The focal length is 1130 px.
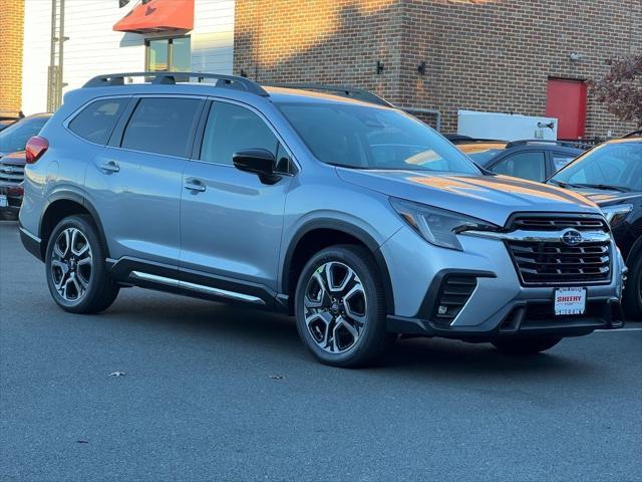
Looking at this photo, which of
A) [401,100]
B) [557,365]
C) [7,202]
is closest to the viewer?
[557,365]

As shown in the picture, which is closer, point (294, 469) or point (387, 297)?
point (294, 469)

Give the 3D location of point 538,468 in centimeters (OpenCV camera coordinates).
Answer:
(98, 102, 509)

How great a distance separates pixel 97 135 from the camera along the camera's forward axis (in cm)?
902

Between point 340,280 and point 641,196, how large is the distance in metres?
3.80

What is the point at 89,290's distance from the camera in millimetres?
8859

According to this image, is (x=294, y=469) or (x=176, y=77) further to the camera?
(x=176, y=77)

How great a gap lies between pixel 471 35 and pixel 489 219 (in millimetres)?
14453

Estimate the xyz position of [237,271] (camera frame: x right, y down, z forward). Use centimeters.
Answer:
(-57, 21, 766)

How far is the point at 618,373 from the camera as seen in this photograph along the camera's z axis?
7.48 meters

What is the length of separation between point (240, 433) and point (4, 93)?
2835cm

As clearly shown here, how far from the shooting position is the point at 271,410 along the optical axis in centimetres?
602

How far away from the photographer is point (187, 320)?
9.07 m

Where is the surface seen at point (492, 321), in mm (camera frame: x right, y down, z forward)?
(1001, 472, 6617)

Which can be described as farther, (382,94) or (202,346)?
(382,94)

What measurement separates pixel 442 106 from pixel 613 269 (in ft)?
44.3

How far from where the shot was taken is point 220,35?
2433cm

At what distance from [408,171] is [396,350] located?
132 centimetres

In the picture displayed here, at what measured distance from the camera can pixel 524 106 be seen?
2147 centimetres

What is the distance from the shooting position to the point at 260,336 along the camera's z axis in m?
8.40

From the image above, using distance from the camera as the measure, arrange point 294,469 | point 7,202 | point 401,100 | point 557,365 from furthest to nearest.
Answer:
point 401,100 > point 7,202 > point 557,365 > point 294,469

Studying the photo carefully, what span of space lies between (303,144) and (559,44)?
15.2m

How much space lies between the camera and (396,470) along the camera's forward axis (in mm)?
4977
